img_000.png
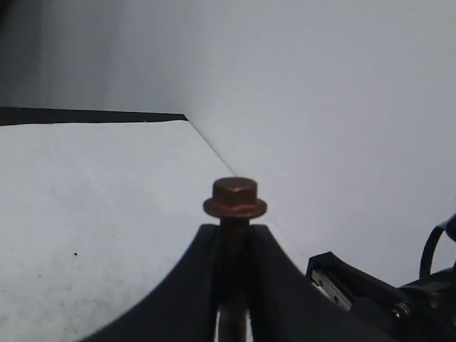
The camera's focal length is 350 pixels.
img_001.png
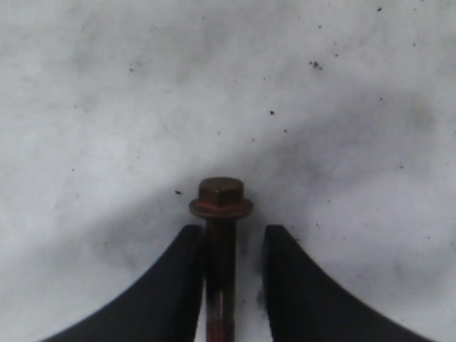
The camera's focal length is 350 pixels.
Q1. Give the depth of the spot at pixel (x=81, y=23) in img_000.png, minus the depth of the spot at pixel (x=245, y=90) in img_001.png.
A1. 928 millimeters

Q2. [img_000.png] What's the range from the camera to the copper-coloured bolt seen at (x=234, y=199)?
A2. 104 millimeters

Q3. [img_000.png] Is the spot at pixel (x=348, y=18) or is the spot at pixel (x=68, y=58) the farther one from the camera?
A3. the spot at pixel (x=68, y=58)

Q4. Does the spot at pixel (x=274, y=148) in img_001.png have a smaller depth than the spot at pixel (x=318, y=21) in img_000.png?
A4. yep

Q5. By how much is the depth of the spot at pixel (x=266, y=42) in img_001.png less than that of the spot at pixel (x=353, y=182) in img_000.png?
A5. 585 millimeters

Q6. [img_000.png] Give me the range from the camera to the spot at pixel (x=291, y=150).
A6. 756 millimeters

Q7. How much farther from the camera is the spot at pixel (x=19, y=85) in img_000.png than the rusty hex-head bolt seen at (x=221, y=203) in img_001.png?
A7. 1153 millimeters

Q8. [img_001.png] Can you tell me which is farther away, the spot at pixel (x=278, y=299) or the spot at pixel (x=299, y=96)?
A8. the spot at pixel (x=299, y=96)

